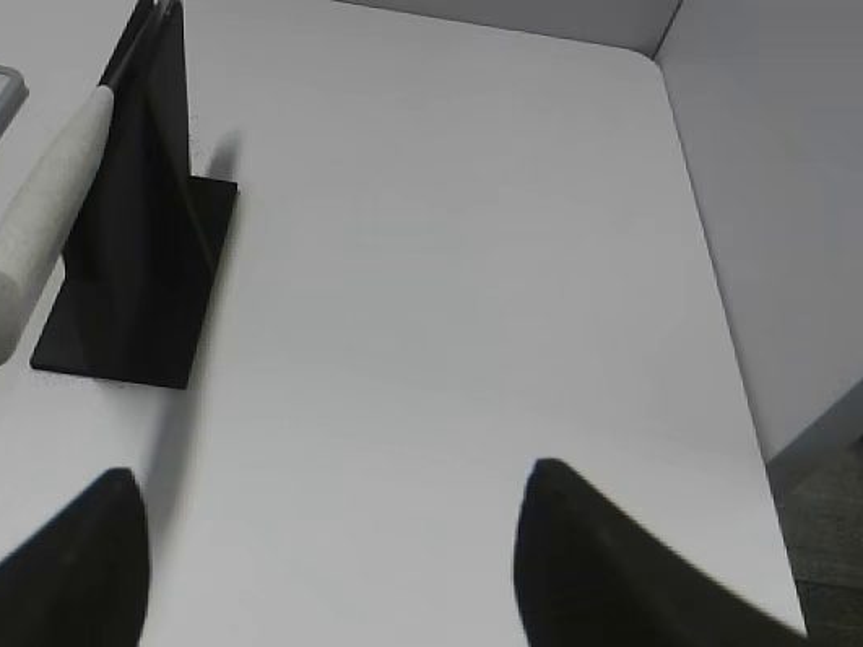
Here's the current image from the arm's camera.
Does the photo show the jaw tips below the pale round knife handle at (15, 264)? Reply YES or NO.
YES

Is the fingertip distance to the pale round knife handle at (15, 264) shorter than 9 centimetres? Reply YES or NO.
NO

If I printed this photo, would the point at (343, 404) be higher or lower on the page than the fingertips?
higher

